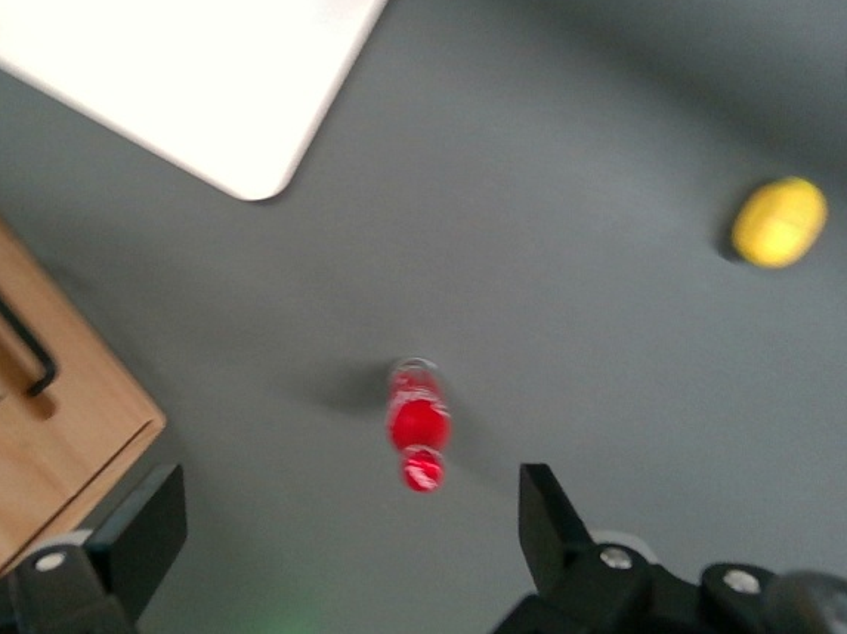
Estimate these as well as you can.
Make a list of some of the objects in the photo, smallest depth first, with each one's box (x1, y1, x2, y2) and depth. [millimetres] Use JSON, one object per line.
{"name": "red soda bottle", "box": [387, 358, 451, 492], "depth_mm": 465}
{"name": "yellow lemon", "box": [732, 177, 828, 267], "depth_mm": 513}

